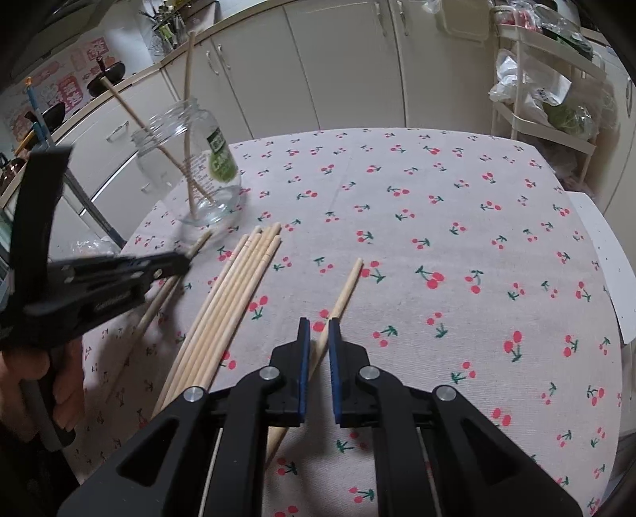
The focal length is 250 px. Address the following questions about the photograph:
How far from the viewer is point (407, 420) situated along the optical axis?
55mm

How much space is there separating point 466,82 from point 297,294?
35.67 inches

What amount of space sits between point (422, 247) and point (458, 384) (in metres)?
0.09

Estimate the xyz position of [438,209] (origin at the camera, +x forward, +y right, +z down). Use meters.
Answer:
(0.164, 0.088, -0.043)

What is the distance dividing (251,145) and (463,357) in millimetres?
342

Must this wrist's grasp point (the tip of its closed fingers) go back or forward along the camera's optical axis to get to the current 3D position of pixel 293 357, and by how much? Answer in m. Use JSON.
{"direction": "back", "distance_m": 0.039}

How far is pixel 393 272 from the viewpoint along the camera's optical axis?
0.473 feet

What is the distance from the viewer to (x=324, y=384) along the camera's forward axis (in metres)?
0.12

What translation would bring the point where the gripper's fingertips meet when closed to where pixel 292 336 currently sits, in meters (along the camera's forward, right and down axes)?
(0.007, -0.017, 0.003)

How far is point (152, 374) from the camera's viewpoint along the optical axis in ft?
0.45

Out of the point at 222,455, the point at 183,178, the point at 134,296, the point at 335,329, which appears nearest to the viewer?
the point at 222,455

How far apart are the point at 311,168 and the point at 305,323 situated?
0.17 m

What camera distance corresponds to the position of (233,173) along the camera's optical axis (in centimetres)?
20.0

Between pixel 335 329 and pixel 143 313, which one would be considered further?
pixel 143 313

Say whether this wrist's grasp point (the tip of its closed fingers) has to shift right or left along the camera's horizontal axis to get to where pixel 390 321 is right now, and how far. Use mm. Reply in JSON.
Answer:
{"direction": "right", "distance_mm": 37}

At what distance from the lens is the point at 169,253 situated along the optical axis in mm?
171

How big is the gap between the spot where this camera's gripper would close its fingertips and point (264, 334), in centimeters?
3.6

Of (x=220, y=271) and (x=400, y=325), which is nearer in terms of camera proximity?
(x=400, y=325)

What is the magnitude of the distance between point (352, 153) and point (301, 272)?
0.15m

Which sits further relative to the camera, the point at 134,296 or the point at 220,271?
the point at 220,271

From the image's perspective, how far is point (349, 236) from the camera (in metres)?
0.17

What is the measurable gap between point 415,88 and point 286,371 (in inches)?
37.50

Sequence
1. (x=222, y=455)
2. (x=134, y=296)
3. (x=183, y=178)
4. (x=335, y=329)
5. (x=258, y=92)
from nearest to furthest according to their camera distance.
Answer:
(x=222, y=455), (x=335, y=329), (x=134, y=296), (x=183, y=178), (x=258, y=92)

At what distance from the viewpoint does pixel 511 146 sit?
184mm

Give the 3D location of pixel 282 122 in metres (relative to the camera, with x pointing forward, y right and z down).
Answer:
(1.067, -0.188, -0.723)

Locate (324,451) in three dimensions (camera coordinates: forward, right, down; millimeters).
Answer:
(94, 2, 89)

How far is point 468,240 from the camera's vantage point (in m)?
0.14
